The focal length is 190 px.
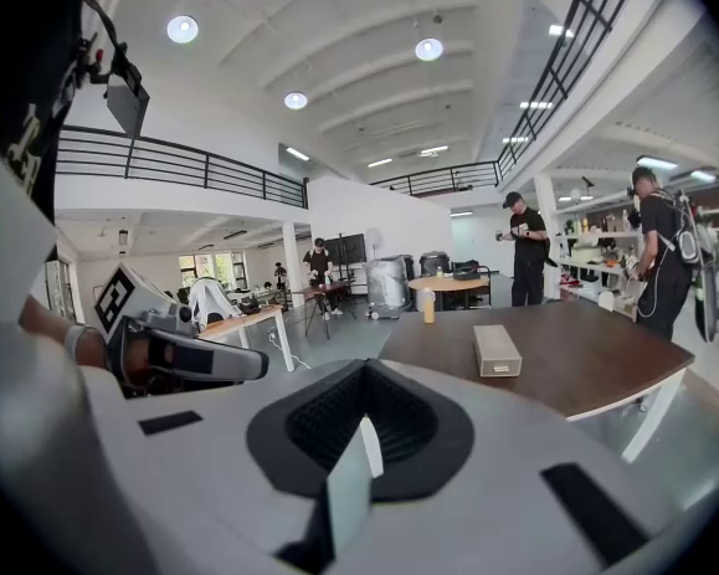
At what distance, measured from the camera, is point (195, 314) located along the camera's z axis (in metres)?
1.293

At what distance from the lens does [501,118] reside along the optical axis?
3047mm

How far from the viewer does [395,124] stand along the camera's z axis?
15.551 ft

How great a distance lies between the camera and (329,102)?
3.843 metres

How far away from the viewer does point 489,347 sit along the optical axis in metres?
0.527

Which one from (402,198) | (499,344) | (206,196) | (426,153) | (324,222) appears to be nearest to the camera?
(499,344)

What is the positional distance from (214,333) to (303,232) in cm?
513.3

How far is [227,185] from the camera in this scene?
3.170 m

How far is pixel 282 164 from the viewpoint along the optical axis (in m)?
4.631

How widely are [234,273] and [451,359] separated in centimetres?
754.3

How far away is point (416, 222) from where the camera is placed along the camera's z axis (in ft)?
13.245

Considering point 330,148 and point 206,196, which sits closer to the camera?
point 206,196

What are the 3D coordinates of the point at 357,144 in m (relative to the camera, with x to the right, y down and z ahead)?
(-0.121, -5.127, 5.654)

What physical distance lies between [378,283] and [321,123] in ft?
18.001

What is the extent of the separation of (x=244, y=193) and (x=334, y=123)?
3.633 meters

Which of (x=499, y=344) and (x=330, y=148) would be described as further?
(x=330, y=148)

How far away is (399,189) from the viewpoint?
548.5 centimetres

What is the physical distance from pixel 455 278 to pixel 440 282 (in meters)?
0.223

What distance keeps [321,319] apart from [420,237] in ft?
9.292

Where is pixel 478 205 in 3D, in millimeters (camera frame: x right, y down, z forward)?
(3448, -2323, 4526)

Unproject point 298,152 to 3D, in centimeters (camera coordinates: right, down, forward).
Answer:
(-186.8, -402.7, 467.0)

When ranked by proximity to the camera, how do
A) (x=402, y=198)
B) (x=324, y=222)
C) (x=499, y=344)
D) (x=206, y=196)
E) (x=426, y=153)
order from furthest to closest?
(x=426, y=153)
(x=324, y=222)
(x=402, y=198)
(x=206, y=196)
(x=499, y=344)

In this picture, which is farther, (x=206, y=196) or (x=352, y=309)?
(x=352, y=309)
